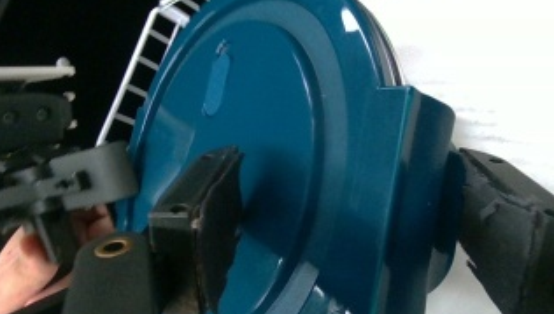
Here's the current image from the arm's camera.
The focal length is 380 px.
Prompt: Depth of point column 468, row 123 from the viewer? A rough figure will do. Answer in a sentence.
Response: Point column 468, row 123 appears at a camera distance of 34 cm.

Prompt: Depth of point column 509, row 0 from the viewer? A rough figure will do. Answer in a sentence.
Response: Point column 509, row 0 appears at a camera distance of 36 cm.

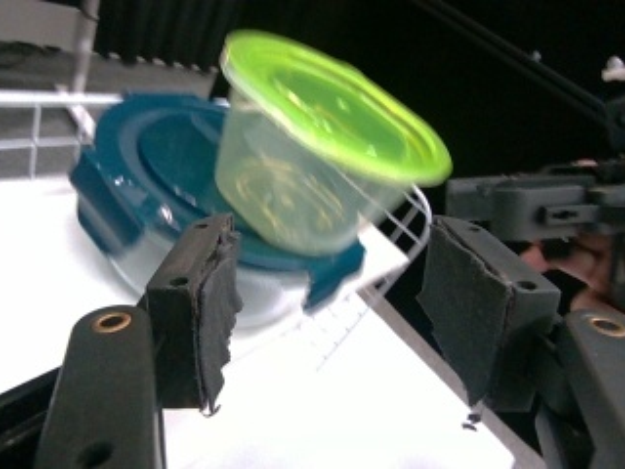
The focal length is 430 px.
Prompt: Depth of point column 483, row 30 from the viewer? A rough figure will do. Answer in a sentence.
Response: Point column 483, row 30 appears at a camera distance of 112 cm.

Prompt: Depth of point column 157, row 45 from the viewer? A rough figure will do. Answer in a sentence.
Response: Point column 157, row 45 appears at a camera distance of 210 cm.

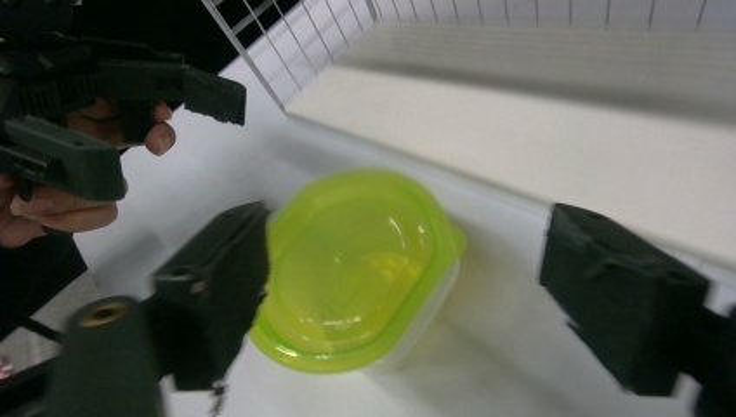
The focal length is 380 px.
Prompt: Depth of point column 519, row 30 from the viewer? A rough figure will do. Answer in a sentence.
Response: Point column 519, row 30 appears at a camera distance of 31 cm.

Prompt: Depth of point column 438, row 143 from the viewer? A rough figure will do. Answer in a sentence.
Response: Point column 438, row 143 appears at a camera distance of 26 cm.

